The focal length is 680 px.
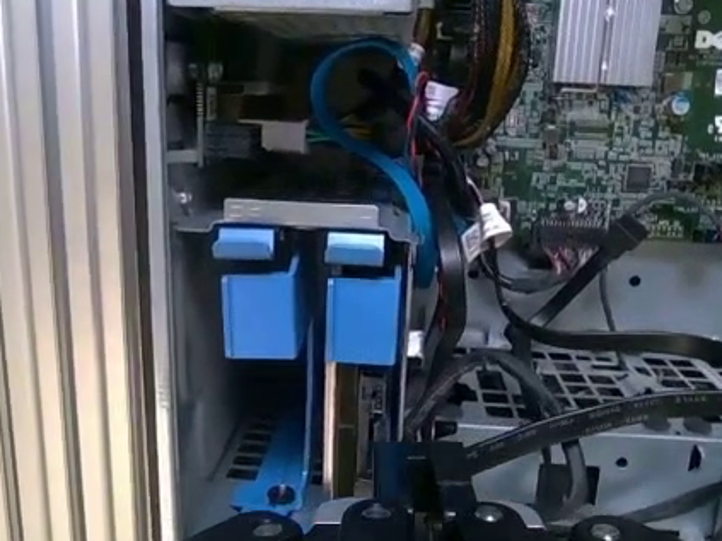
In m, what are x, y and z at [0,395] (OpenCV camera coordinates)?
(-0.207, 0.072, 0.387)

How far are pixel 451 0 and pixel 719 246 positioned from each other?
0.586 ft

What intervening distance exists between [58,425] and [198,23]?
28.1 centimetres

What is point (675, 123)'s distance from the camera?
0.306 m

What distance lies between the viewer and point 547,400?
0.846 ft

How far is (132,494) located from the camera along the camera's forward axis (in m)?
0.397

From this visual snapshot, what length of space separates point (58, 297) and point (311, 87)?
20.9 centimetres

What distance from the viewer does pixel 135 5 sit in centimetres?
16.6

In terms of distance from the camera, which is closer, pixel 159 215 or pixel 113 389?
pixel 159 215

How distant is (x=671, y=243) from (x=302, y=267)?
21.5cm

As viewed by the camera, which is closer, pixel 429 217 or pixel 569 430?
pixel 569 430

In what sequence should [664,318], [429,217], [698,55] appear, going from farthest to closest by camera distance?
[664,318]
[698,55]
[429,217]

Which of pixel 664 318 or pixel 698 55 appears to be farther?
pixel 664 318

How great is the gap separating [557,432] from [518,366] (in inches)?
3.23

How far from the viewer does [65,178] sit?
1.148 ft

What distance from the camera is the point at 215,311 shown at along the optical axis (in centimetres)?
24.6

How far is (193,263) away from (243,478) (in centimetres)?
9.6

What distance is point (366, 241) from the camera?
0.622 feet

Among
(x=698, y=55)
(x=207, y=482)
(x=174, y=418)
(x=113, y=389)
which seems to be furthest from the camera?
(x=113, y=389)

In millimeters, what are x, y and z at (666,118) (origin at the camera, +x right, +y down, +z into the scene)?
(139, -69, 305)

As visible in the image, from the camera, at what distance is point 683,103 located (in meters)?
0.296

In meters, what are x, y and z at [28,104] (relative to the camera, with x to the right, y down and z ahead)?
(-0.171, -0.085, 0.342)

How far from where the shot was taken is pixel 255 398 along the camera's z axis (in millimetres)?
327
